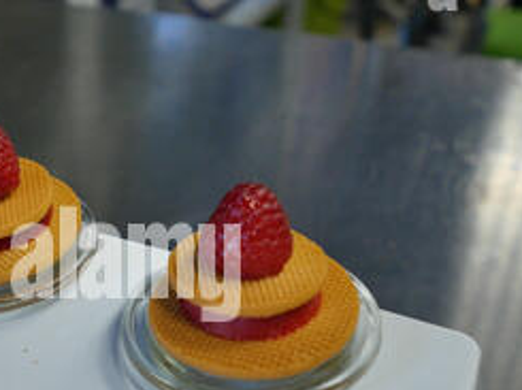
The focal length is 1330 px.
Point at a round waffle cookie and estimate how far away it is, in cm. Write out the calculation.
Pixel: (269, 350)
Edges: (165, 348), (356, 322)
Size in pixels = √((356 − 165)² + (348 − 322)²) = 193 px
Actual size ≈ 5.9 cm
Distance = focal length × actual size ÷ size in pixels = 1330 × 5.9 ÷ 193 = 40.7 cm
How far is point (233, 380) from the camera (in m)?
0.40
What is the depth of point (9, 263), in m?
0.44
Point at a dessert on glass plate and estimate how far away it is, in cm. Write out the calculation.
Pixel: (250, 316)
Edges: (122, 333), (373, 299)
Size in pixels = √((373 − 122)² + (333 − 299)²) = 253 px
Actual size ≈ 7.8 cm
Distance = focal length × actual size ÷ size in pixels = 1330 × 7.8 ÷ 253 = 41.0 cm
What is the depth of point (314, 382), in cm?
40.0
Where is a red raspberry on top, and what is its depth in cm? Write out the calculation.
Pixel: (254, 231)
Edges: (243, 184), (261, 278)
Size in pixels = √((261 − 243)² + (278 − 184)²) = 96 px
Actual size ≈ 3.0 cm
Distance = focal length × actual size ÷ size in pixels = 1330 × 3.0 ÷ 96 = 41.6 cm
